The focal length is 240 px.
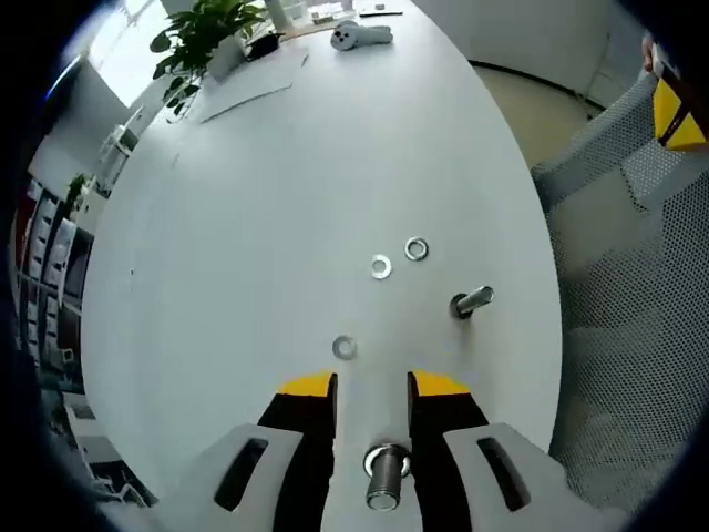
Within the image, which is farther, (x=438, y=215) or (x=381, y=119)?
(x=381, y=119)

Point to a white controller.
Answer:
[360,36]

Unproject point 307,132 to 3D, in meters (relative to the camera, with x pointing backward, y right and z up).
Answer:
(-0.251, -0.076, 0.171)

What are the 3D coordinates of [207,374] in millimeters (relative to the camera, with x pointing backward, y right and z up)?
(-183, -166, -109)

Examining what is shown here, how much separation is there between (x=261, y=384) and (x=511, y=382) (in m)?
0.210

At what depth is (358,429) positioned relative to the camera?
15.3 cm

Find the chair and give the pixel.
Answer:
[632,333]

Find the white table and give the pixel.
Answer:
(277, 166)

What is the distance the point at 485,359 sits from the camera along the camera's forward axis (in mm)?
154

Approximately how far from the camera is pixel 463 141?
213 millimetres

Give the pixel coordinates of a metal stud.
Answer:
(382, 478)

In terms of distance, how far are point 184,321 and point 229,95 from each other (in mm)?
489

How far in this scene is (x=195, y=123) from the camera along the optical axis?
35.0 cm

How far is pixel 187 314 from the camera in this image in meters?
0.206

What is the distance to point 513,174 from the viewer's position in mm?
194

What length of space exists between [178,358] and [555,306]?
1.295ft

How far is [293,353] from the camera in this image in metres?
0.178

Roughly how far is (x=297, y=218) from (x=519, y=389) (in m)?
0.249

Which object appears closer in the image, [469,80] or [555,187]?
[555,187]

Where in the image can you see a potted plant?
(205, 28)

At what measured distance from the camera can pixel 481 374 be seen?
0.151 metres

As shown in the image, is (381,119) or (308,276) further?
(381,119)
